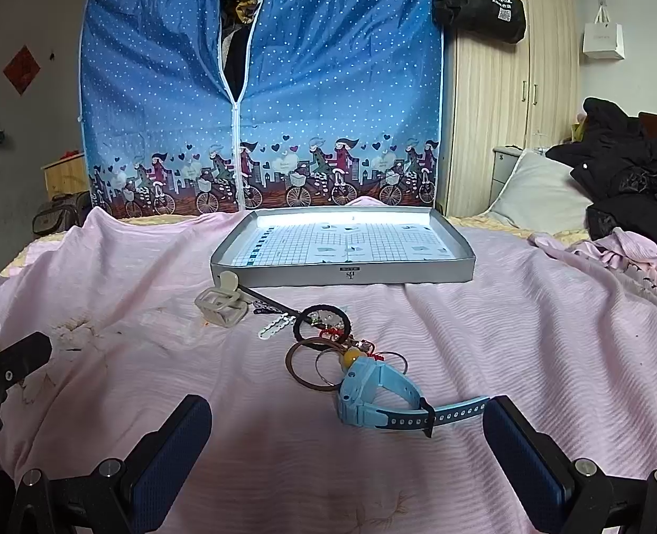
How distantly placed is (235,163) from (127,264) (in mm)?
773

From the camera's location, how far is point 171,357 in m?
0.272

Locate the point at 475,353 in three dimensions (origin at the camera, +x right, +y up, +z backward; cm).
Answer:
(13.5, -7.7, -26.8)

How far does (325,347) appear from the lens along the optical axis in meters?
0.299

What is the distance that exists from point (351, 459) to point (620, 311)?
1.072 feet

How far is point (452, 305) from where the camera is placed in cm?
35.1

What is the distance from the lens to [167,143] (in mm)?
1107

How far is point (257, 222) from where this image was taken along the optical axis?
61.7 centimetres

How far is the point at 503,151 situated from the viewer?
1.138m

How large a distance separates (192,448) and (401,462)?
14.5cm

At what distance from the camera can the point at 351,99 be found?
3.499ft

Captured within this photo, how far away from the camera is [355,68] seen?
1017 mm

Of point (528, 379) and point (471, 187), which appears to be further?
point (471, 187)

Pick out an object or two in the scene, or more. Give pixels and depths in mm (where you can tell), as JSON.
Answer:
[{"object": "silver tray", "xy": [342, 273], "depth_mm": 396}, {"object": "blue watch", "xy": [379, 397]}]

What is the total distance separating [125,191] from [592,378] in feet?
5.030

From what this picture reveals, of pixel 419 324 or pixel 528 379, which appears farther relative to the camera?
pixel 419 324

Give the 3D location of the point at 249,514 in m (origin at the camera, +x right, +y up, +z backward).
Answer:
(-0.048, -0.138, -0.141)

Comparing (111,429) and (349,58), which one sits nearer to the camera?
(111,429)
